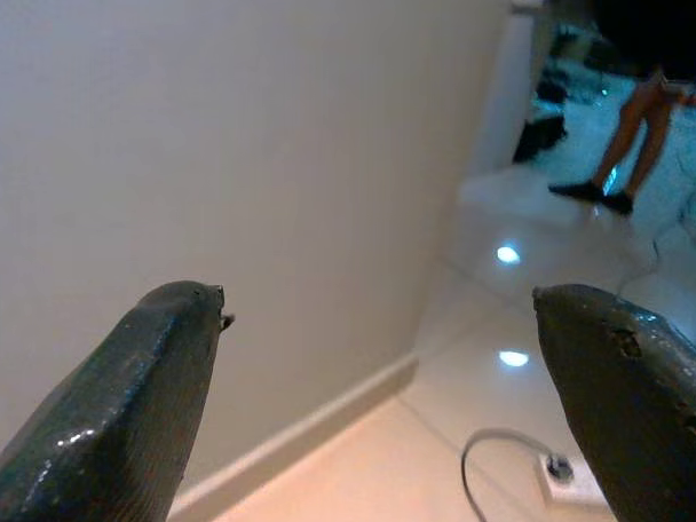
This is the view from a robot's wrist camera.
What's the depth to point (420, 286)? 89.1 cm
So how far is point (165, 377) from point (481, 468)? 94.2 cm
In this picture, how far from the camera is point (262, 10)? 40.3 cm
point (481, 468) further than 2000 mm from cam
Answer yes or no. no
